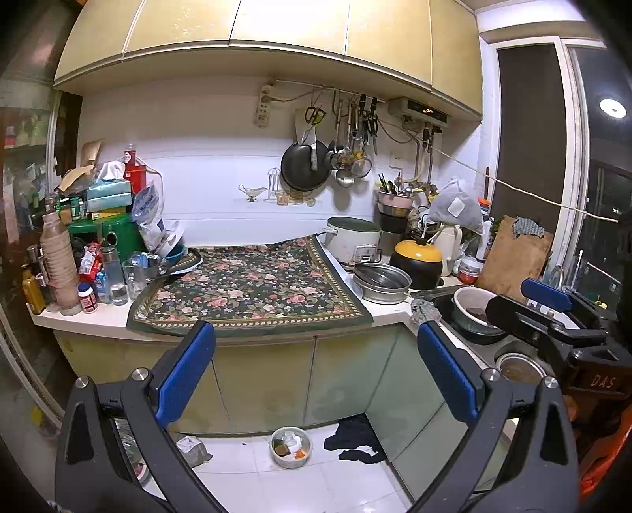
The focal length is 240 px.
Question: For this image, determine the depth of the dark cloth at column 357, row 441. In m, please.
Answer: 0.94

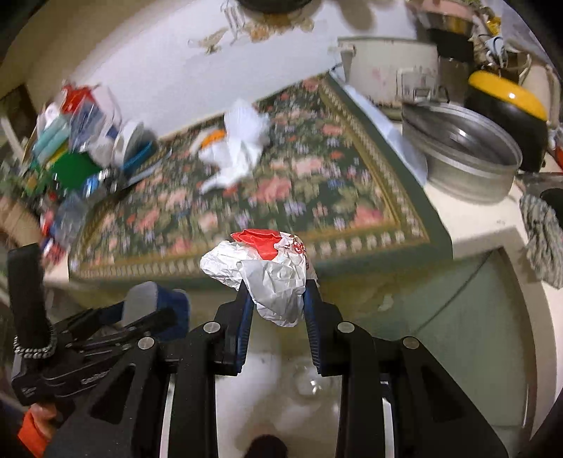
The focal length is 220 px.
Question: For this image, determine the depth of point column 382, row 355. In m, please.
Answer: 0.06

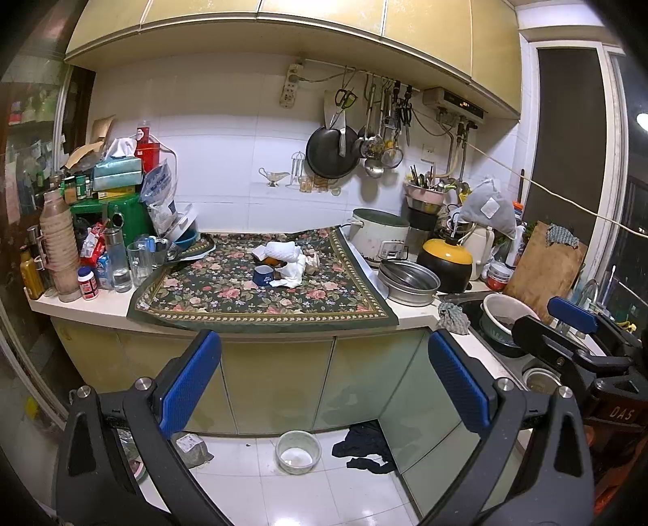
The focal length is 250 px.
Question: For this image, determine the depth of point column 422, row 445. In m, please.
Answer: 0.68

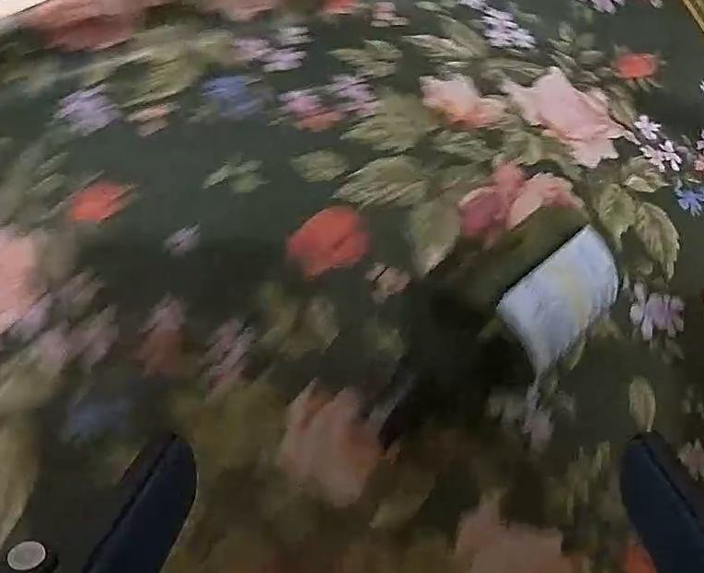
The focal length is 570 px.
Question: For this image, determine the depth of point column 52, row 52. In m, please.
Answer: 0.18

